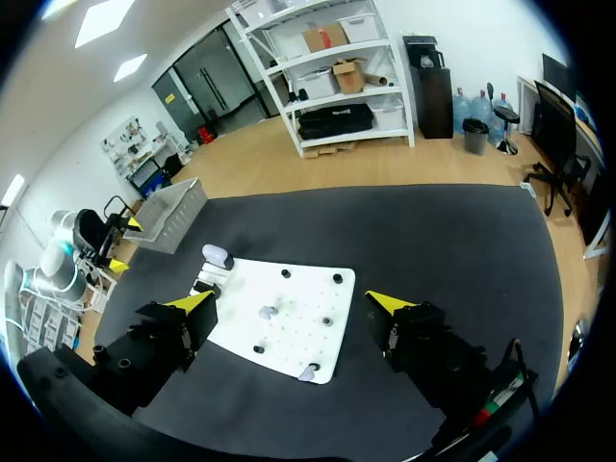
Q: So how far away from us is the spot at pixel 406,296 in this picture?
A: 0.220 meters
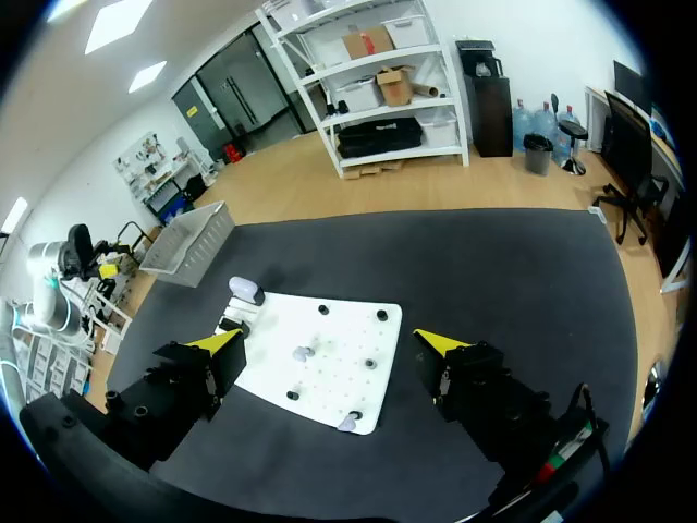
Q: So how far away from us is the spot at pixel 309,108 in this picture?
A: 1.593 meters
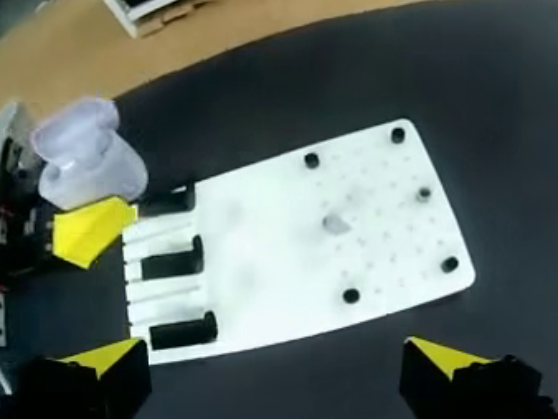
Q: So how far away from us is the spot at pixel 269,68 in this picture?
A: 0.375 meters
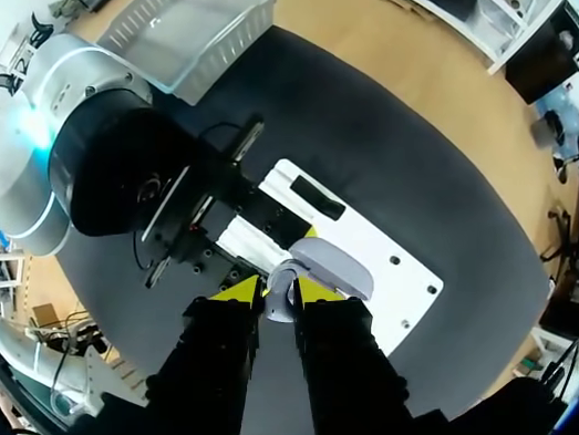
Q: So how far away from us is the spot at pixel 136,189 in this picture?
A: 0.092 meters
